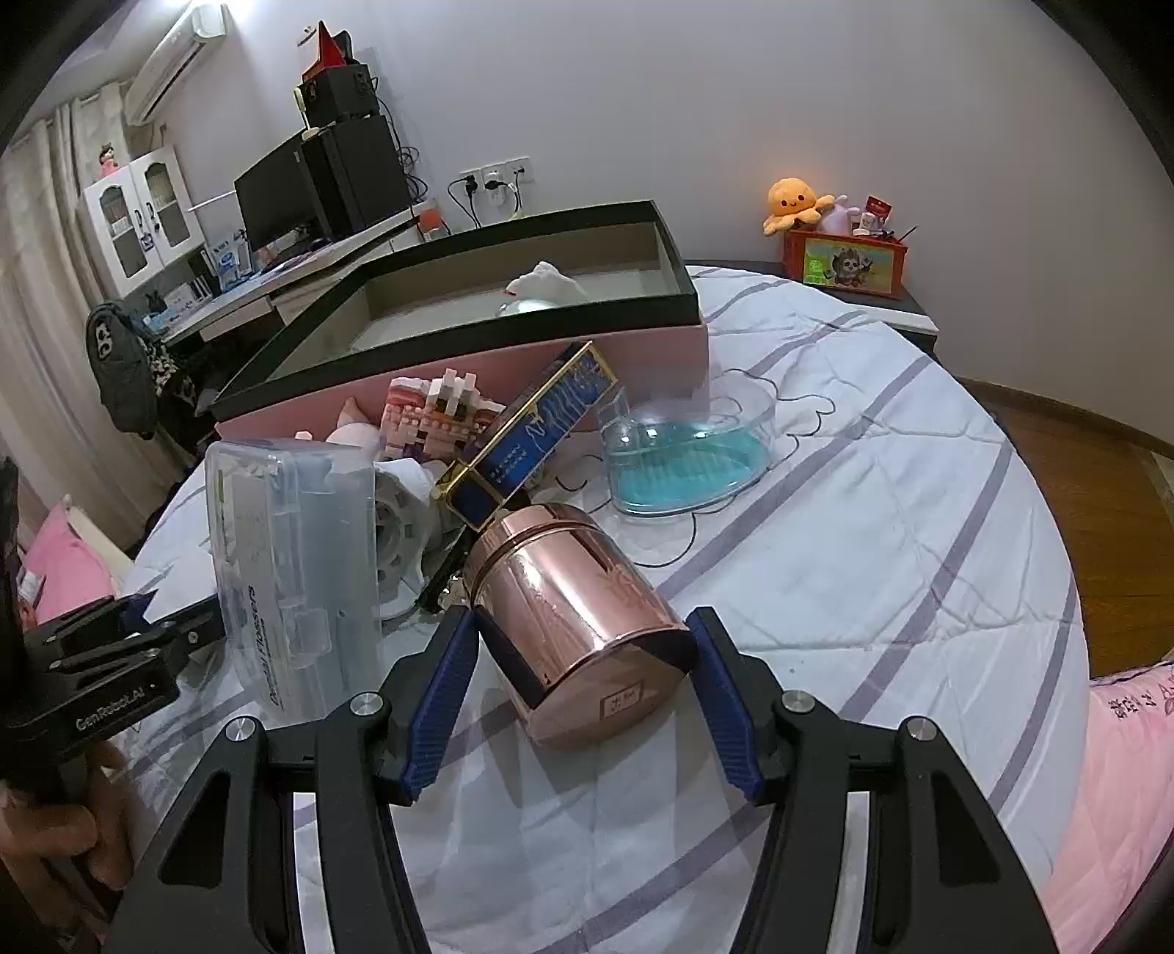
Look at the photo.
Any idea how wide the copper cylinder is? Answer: 0.040 m
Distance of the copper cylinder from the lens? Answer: 0.087 m
